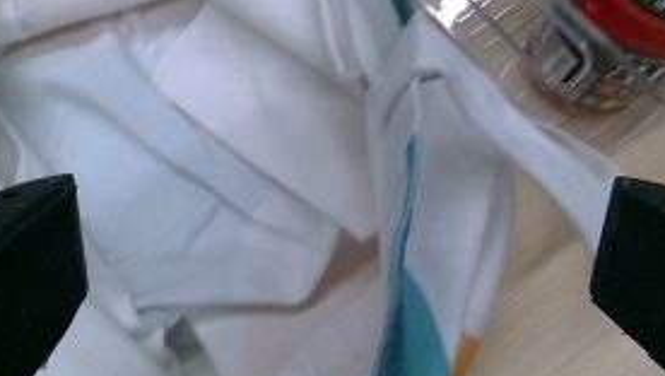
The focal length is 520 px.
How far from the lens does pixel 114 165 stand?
0.260 meters

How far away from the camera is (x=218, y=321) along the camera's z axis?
0.215 meters

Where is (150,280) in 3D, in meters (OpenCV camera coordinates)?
(-0.082, 0.042, 0.230)

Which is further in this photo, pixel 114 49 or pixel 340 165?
pixel 114 49

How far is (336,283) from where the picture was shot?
228 mm

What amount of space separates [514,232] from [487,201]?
79mm

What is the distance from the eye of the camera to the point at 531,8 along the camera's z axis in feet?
0.939

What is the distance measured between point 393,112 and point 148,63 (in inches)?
6.54

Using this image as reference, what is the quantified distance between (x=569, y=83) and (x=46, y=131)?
0.258 m

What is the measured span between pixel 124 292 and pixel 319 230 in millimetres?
85

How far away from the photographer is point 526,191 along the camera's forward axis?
258 mm

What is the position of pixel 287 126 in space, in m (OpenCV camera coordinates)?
(-0.022, -0.030, 0.254)

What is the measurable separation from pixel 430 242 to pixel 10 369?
13.2 cm

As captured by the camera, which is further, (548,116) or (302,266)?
(548,116)

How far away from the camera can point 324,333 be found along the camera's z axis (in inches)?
8.51

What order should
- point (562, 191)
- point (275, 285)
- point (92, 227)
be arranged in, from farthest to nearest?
point (92, 227), point (275, 285), point (562, 191)

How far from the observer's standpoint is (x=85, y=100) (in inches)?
10.48

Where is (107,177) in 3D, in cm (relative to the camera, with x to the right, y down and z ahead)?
(-11.5, -0.5, 25.9)

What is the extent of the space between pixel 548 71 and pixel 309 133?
116mm

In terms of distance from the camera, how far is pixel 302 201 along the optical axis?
24.5 centimetres

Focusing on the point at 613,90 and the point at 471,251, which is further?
the point at 613,90

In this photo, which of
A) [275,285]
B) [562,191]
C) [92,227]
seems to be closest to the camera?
[562,191]

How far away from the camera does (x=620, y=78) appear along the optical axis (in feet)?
0.739
